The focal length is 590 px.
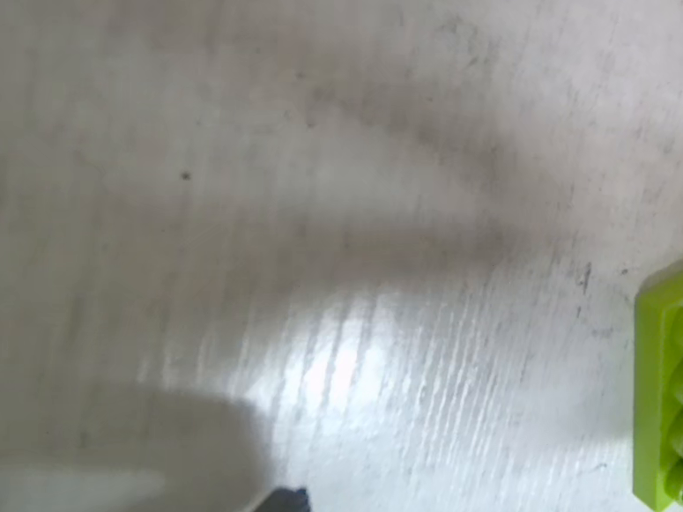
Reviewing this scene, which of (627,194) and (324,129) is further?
(627,194)

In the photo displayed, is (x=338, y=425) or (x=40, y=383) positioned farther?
(x=338, y=425)

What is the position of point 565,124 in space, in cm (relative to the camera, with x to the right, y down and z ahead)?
(4.7, -2.6, 11.6)

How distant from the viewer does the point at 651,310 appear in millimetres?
139

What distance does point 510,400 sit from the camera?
133 mm

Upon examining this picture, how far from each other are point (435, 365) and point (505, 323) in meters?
0.018

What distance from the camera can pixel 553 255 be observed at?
12.6cm

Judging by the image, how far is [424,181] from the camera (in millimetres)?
108

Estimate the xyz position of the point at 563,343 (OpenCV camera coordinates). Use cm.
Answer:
(5.3, 2.0, 13.5)

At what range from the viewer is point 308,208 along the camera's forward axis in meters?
0.102

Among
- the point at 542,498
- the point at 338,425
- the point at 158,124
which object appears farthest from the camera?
the point at 542,498

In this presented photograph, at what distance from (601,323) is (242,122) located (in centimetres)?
9.7

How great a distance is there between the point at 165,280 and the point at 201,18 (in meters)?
0.035

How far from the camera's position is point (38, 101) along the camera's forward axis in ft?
0.279

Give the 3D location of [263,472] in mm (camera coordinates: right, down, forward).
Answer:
(-11, 34, 114)

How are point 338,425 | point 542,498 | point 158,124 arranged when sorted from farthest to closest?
point 542,498 > point 338,425 > point 158,124

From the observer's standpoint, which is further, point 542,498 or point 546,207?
point 542,498

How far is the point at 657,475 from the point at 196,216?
13.5 cm

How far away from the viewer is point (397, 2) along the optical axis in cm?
9.6

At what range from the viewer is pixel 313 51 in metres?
0.094

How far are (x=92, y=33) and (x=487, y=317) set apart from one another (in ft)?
0.268

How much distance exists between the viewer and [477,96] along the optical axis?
0.350 ft

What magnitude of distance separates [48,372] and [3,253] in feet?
0.054
